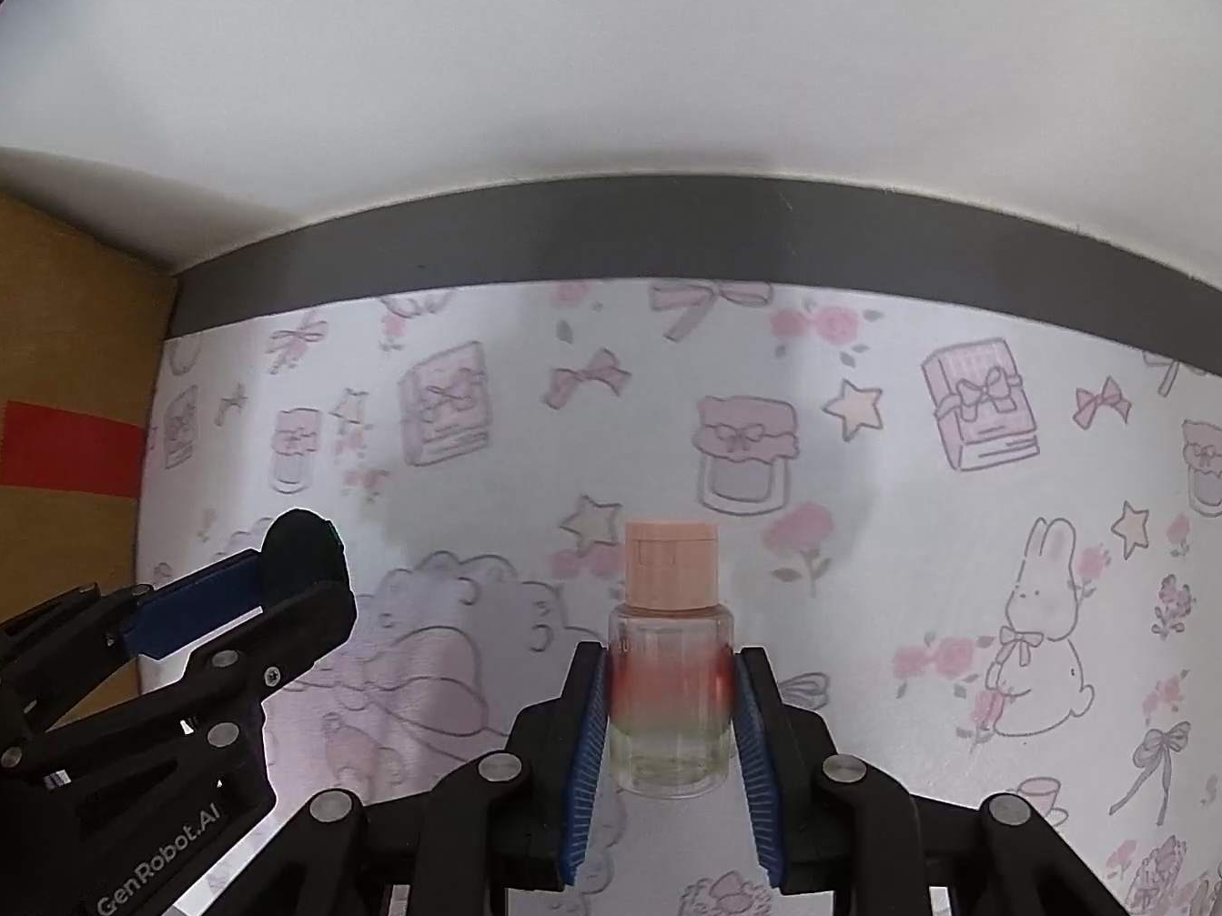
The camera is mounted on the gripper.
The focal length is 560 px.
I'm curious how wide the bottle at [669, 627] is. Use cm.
Around 2.4 cm, I'd say.
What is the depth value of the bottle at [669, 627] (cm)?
Estimated at 10.5 cm.
